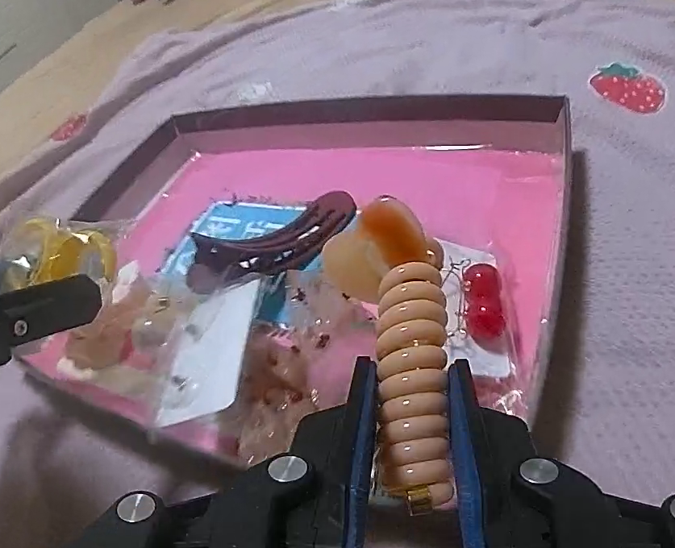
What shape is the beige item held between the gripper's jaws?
It is a long coil, like a spiral of stacked rings.

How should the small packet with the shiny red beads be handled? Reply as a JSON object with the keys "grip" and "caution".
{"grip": "pinch the packet gently by its edge", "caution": "avoid squeezing the beads or bending the thin wires"}

Camera-to-spot at x=414, y=444 range in inches? Round it. Format: JSON
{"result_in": 4}

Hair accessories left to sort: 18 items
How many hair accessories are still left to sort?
There are 18 items left to sort.

I'm checking: the bag seen at x=53, y=247 further than 10 inches from the camera? Format: JSON
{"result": false}

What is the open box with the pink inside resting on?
a pale purple cloth

What depth would a depth sensor at the camera report for the spot at x=384, y=248 in inches? Round it. Format: JSON
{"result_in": 5}

